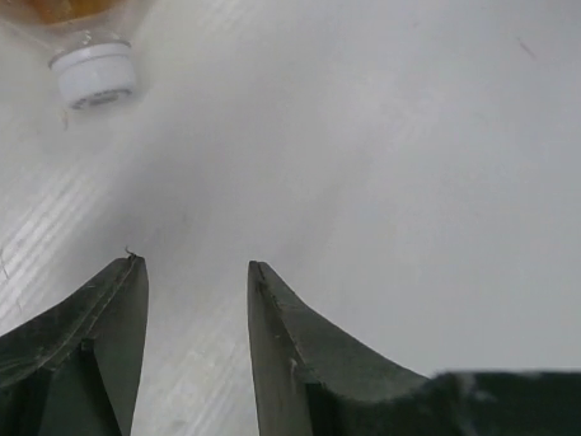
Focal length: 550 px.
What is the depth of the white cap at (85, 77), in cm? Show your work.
Actual size ≈ 3.1 cm
Endpoints: (59, 84), (133, 66)
Apparent size = √((133 − 59)² + (84 − 66)²) = 76 px
Distance = focal length × actual size / apparent size = 550 × 3.1 / 76 = 22.4 cm
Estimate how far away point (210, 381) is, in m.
0.253
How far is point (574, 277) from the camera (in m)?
0.295
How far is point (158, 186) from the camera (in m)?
0.251
